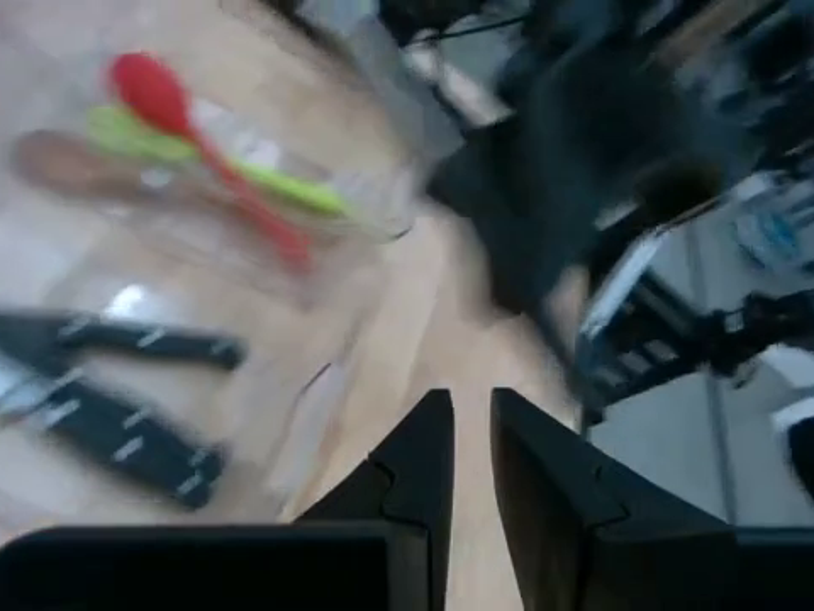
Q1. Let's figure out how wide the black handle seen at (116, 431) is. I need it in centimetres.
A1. 3.4 cm

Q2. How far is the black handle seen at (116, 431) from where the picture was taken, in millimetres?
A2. 280 mm

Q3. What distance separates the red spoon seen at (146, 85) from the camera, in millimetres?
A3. 383 mm

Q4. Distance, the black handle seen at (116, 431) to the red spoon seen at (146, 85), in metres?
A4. 0.245 m

